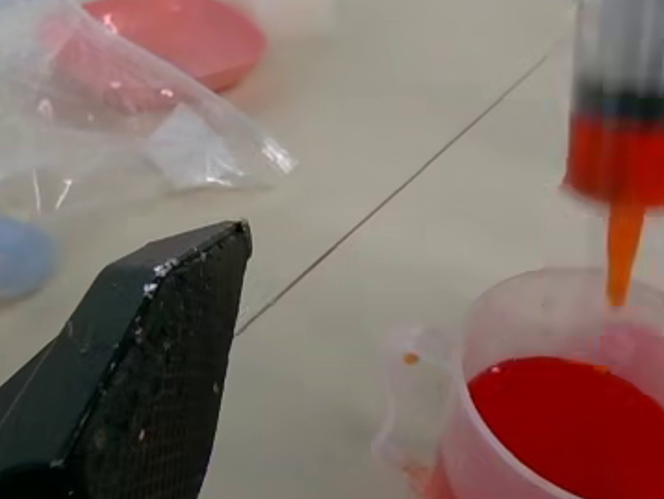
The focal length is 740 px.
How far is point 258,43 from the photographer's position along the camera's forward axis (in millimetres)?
529

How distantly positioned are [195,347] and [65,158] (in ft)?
1.160

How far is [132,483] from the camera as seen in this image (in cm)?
6.9

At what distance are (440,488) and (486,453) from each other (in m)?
0.043

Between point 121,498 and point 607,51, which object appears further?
point 607,51

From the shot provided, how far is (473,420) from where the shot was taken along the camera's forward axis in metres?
0.205

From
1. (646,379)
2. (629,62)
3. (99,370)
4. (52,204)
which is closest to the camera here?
(99,370)

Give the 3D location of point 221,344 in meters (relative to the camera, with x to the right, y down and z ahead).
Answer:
(-0.013, 0.011, 0.090)

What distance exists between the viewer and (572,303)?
24.5cm

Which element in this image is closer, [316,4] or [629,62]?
[629,62]

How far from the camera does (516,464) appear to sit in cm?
19.2

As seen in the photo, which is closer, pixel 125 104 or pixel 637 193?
pixel 637 193

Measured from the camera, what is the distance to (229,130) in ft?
1.389

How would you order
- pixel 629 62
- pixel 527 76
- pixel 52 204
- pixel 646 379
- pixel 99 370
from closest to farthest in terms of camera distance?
pixel 99 370 < pixel 629 62 < pixel 646 379 < pixel 52 204 < pixel 527 76

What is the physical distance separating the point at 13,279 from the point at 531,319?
9.28 inches

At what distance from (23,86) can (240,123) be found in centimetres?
12.8

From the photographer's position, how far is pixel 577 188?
7.60 inches

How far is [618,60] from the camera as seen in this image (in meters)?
0.170

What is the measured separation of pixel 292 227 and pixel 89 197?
4.23 inches

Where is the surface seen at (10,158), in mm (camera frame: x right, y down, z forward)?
(-167, -48, 400)

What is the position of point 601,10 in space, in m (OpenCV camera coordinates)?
(0.065, -0.058, 0.167)

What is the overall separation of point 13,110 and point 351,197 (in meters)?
0.196

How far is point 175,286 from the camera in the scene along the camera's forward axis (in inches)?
3.08
